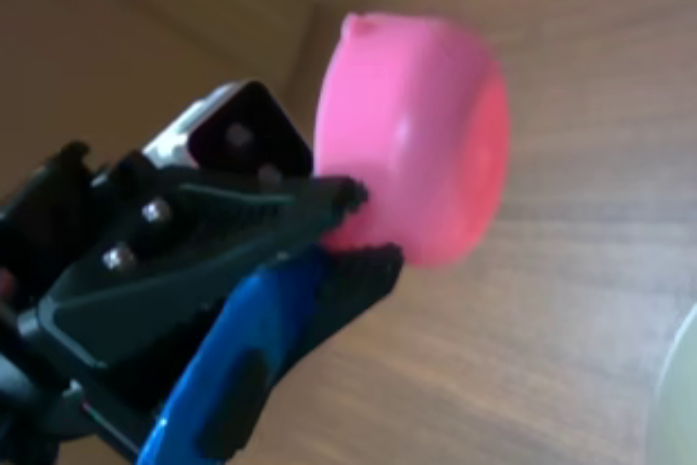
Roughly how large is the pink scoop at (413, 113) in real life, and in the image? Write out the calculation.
Physical size ≈ 6.0 cm
Edge pixels: (401, 244), (423, 18)
Size in the image = √((423 - 401)² + (244 - 18)²) = 227 px
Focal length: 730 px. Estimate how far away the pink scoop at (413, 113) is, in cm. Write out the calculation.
Depth = focal length × physical size / size in the image = 730 × 6.0 / 227 = 19.3 cm
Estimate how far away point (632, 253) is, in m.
0.436
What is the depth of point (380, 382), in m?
0.585
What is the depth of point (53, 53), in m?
0.748
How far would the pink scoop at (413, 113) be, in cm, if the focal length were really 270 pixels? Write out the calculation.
Depth = focal length × physical size / size in the image = 270 × 6.0 / 227 = 7.1 cm
